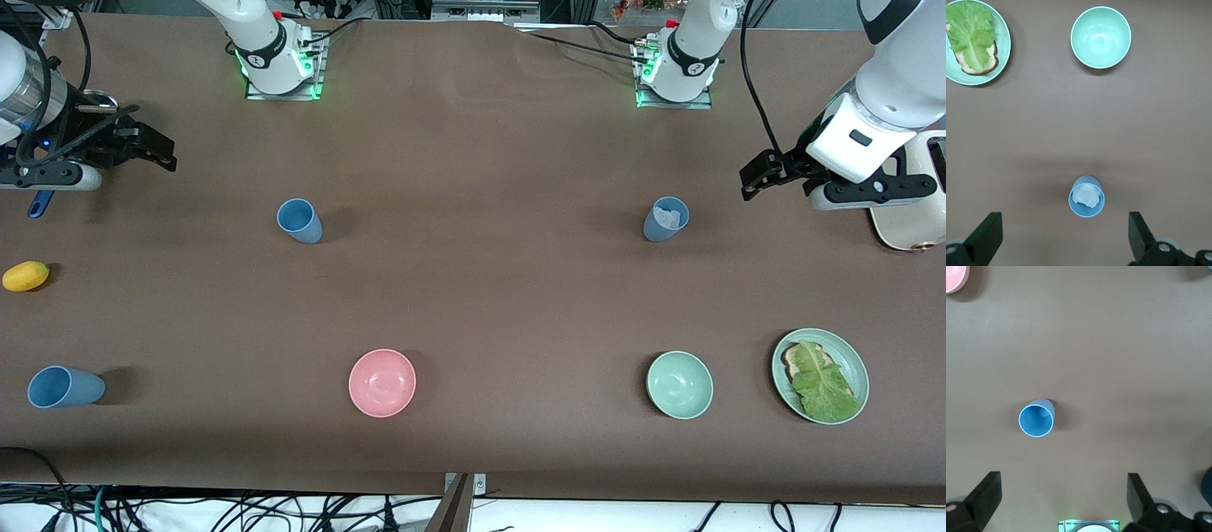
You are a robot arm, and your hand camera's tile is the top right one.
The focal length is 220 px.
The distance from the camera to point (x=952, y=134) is 22 in.
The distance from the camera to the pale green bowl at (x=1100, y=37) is 21 in.
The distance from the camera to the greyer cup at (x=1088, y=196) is 20 in.
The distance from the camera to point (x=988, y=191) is 23 in.
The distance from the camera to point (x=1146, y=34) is 21 in.
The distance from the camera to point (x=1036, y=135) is 22 in.
